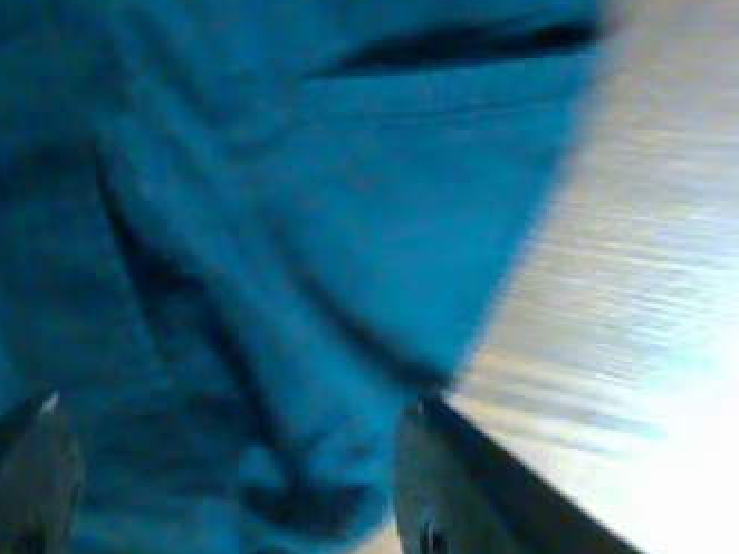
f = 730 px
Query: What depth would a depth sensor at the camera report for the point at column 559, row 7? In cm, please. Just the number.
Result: 19.7
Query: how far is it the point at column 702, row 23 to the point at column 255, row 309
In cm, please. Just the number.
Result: 15.2
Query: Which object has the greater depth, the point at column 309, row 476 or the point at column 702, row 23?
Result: point at column 309, row 476
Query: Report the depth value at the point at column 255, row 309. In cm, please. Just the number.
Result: 25.0
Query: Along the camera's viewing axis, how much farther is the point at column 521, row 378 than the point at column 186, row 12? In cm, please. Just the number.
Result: 3.3
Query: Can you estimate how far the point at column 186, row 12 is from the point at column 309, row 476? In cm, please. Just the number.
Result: 16.8
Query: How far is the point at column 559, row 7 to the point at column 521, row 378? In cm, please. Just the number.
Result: 11.4
